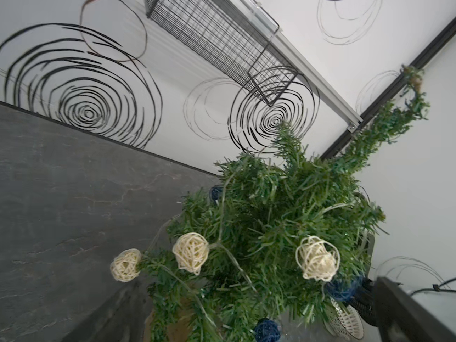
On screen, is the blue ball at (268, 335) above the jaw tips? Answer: No.
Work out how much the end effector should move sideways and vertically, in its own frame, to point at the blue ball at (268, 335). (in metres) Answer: Shift 0.011 metres right and 0.188 metres down.
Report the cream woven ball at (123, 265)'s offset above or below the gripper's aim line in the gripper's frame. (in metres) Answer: Move 0.132 metres down.
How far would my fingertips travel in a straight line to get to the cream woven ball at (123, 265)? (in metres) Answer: Around 0.223 metres, I'd say.
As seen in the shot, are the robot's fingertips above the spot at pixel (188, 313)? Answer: Yes.
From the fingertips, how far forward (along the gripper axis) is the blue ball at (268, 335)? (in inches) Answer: About 3.0 inches, forward only.
